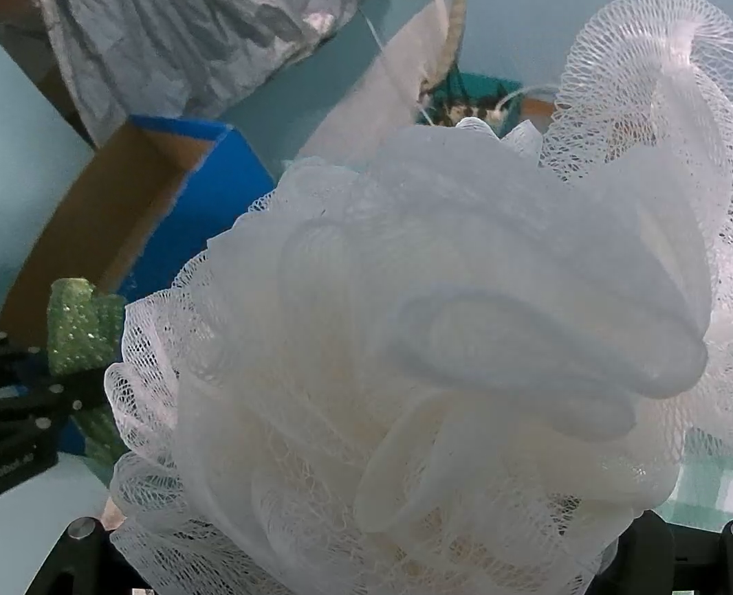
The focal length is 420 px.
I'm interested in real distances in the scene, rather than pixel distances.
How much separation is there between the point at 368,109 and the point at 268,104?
1.107 ft

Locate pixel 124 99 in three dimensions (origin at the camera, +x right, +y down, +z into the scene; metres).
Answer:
(-0.316, -0.253, 0.434)

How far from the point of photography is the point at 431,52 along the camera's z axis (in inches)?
43.80

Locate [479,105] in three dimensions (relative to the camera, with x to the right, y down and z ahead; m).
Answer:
(0.346, -0.620, 1.222)

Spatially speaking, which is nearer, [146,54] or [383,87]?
[146,54]

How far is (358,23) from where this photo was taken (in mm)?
813

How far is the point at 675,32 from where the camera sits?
0.238ft

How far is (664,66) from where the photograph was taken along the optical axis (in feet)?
0.253

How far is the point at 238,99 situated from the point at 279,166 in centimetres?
25.4

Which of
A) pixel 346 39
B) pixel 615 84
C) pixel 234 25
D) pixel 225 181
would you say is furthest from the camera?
pixel 346 39

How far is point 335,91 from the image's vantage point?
2.765 ft

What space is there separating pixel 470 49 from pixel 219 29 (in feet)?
3.053

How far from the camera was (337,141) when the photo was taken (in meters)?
0.913

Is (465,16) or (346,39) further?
(465,16)

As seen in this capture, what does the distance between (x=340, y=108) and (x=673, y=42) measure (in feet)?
2.915

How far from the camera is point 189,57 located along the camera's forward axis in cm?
48.0

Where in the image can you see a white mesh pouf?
(431,354)

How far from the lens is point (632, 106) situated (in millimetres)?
82
